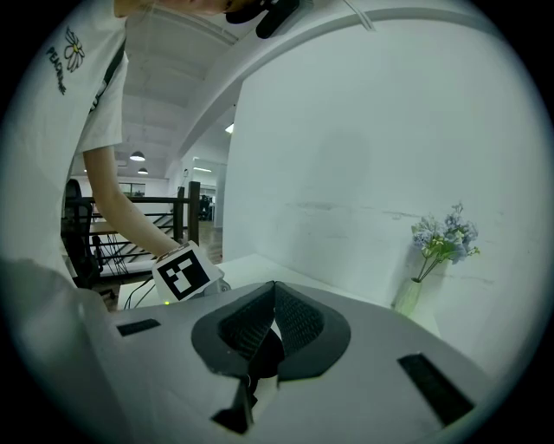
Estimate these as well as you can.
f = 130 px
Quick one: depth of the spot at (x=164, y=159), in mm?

3294 mm

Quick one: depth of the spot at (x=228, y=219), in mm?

942 mm

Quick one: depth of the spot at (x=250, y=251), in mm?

758 mm

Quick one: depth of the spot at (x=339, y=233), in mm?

421 mm

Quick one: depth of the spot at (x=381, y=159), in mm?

320 mm

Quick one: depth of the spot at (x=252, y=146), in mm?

741 mm

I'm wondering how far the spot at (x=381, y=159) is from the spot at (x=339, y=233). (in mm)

276 mm

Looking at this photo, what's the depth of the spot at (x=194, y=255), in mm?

164 mm

